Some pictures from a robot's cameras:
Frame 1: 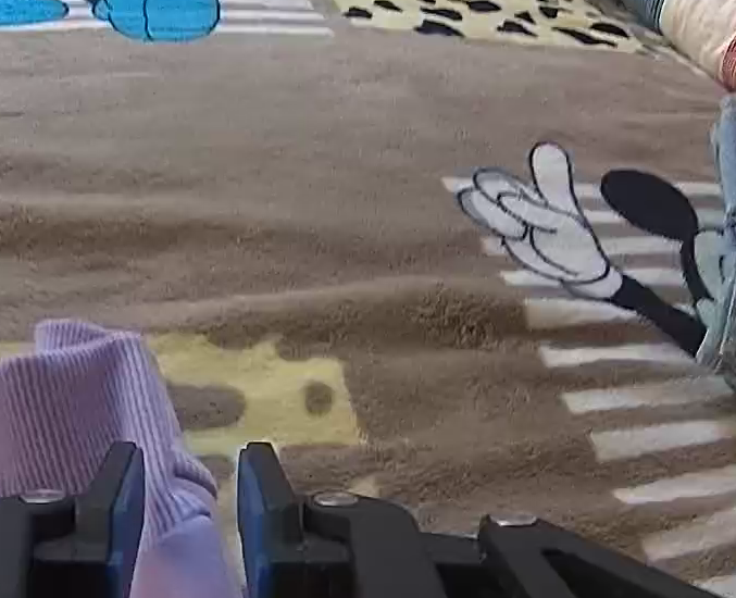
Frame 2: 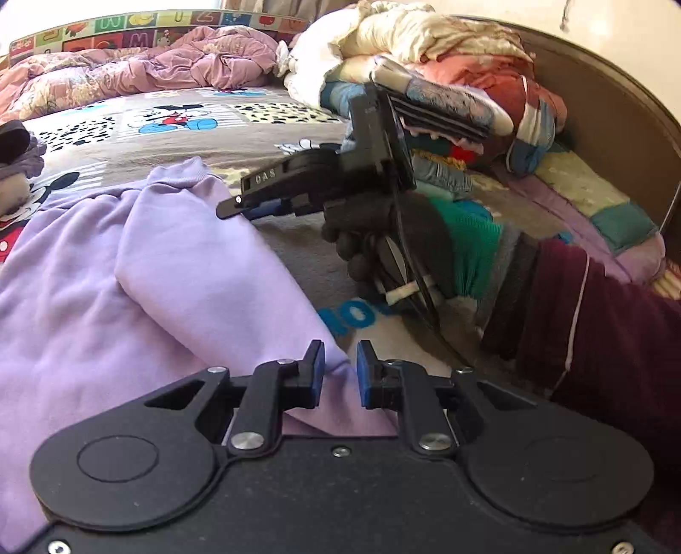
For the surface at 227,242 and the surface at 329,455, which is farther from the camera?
Probably the surface at 227,242.
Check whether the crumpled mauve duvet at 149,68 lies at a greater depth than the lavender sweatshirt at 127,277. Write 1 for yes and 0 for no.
1
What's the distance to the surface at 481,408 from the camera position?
Somewhere near 7.0 centimeters.
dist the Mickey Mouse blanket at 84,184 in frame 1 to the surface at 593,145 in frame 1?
About 28.9 centimeters.
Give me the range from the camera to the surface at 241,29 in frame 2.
The depth is 108.1 centimeters.
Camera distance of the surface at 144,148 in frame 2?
39.4 centimeters, roughly.
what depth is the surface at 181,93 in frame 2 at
Depth: 76.1 centimeters.
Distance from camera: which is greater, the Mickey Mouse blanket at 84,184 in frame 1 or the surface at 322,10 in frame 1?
The farther one is the surface at 322,10 in frame 1.
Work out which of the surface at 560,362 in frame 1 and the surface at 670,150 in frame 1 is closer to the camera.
The surface at 560,362 in frame 1 is the nearer one.
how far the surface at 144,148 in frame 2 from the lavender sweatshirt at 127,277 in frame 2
I get 35.0 centimeters.
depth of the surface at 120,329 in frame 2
About 15.5 centimeters.
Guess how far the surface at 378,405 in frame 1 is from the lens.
Looks like 26.7 centimeters.
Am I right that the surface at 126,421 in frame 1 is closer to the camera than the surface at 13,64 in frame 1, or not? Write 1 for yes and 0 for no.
1
